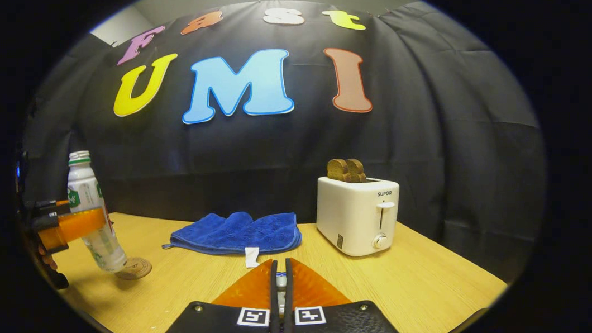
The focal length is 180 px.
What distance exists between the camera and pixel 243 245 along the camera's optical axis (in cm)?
31.3

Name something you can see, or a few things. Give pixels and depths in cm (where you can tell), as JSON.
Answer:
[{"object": "wooden table", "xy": [419, 290]}, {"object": "blue cloth", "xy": [236, 232], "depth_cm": 34.6}, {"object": "coaster", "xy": [134, 268]}, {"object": "white toaster", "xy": [358, 215], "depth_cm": 29.0}, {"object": "bottle", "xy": [84, 189]}]

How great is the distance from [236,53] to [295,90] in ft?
0.968

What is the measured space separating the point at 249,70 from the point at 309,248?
62.4 cm

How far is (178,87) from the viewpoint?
47.3cm

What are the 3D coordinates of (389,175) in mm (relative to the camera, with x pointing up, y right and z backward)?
(-26, 321, -547)

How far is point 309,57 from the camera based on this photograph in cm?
52.8

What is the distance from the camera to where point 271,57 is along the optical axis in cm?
51.6

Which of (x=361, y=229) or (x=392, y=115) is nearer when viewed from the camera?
(x=361, y=229)

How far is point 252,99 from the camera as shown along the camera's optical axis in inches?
19.66

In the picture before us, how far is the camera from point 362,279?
217mm

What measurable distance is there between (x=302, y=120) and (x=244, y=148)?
0.645ft

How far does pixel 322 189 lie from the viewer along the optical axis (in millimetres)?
431

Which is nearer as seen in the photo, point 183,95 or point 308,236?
point 308,236

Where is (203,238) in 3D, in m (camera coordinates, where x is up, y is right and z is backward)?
(-0.177, -0.201, -0.321)

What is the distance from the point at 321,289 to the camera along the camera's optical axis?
0.274 feet

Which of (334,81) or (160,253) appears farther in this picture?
(334,81)
